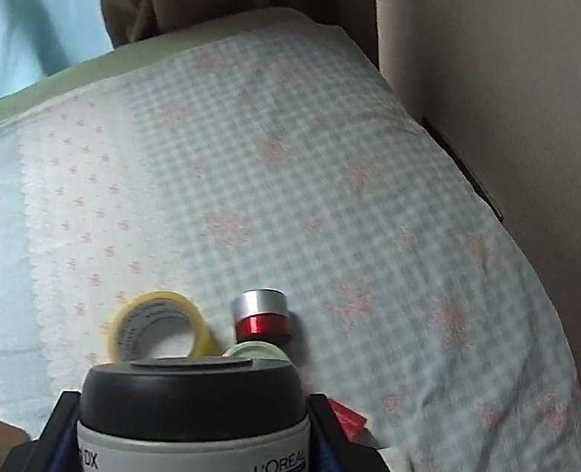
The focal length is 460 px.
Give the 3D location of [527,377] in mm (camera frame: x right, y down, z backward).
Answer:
(244, 129, -402)

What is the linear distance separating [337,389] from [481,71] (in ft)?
1.720

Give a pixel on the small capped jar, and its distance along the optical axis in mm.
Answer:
(263,317), 406 mm

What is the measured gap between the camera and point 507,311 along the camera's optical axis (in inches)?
17.29

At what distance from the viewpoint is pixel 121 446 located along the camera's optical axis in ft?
0.254

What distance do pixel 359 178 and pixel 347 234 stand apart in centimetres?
7.9

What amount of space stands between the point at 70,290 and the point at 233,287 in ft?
0.618

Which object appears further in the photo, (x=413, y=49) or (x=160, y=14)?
(x=413, y=49)

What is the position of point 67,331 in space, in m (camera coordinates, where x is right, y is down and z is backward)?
(-0.240, 0.102, -0.451)

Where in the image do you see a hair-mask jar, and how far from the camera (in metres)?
(194, 466), 0.076 metres

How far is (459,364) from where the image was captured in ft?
1.353

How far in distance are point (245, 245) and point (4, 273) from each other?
0.306 meters

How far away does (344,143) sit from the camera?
568mm

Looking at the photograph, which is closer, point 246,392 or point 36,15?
point 246,392

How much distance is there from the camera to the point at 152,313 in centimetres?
44.4

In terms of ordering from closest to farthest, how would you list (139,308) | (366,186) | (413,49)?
(139,308)
(366,186)
(413,49)

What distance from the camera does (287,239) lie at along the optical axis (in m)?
0.496

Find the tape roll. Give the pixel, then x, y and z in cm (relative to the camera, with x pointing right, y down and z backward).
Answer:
(158, 327), at (-13.5, 9.4, -45.4)

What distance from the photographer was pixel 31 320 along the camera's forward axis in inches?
18.04

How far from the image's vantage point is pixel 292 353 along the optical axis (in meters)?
0.433
